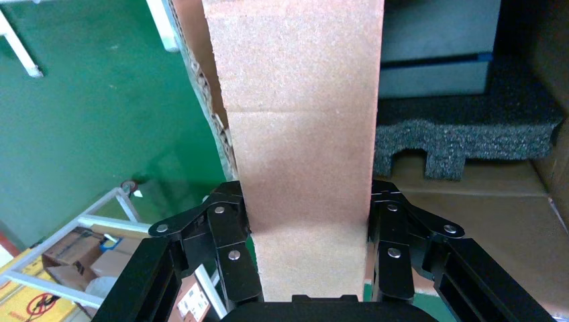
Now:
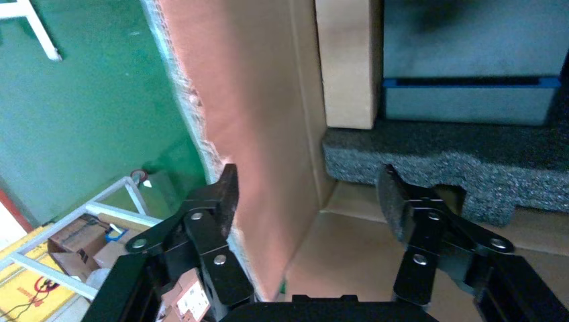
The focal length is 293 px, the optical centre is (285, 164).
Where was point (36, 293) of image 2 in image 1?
[29, 316]
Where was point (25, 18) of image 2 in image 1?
[3, 37]
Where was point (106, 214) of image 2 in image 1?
[99, 225]
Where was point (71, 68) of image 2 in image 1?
[53, 84]
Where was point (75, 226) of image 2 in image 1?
[69, 239]
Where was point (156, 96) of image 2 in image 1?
[142, 105]
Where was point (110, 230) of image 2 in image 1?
[105, 240]
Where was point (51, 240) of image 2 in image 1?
[45, 255]
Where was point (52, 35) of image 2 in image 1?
[31, 53]
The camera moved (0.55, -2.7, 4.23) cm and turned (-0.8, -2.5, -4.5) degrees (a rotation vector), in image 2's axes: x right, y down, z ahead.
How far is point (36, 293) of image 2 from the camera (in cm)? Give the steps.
Match in image 1: (29, 316)
Lens distortion: small
Corrected for the turn = (29, 316) rotated by (0.8, 2.5, 4.5) degrees = (42, 286)
Shift in y = 286 - 293 = -7 px, too small to triangulate
Estimated depth ~ 179.3 cm
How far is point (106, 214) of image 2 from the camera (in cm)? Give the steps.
Match in image 1: (99, 225)
Lens distortion: small
Corrected for the turn = (99, 225) rotated by (0.8, 2.5, 4.5) degrees = (113, 205)
Shift in y = 205 - 214 = -9 px, too small to triangulate
Estimated depth ~ 115.0 cm
